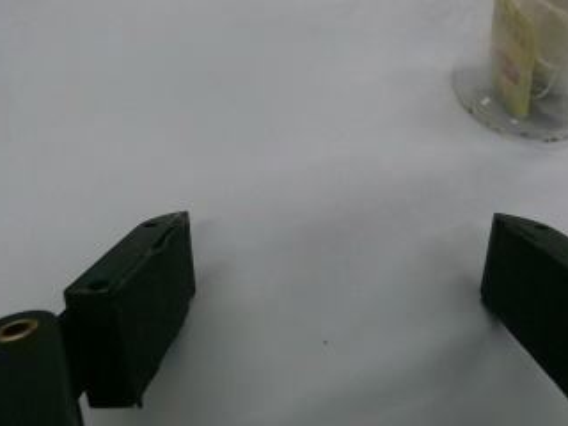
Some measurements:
In this image, which is closer: the cup at pixel [547, 66] or the spot at [325, 22]?

the cup at pixel [547, 66]

Camera distance of the spot at [114, 228]? A rough figure will do.

0.12 metres

does the spot at [84, 126] exceed 0.3 metres in distance from the camera
Write 1 for yes and 0 for no.

0

Depth-wise, which is further back, the spot at [345, 39] or the spot at [197, 347]?

the spot at [345, 39]

Can you tell how much farther the camera is from the spot at [2, 63] than from the spot at [506, 320]? A rough figure will do.

0.07 metres

Roughly how far is the cup at pixel [547, 66] from the spot at [114, 228] in the actual scene? A rough figure will do.

0.13 metres

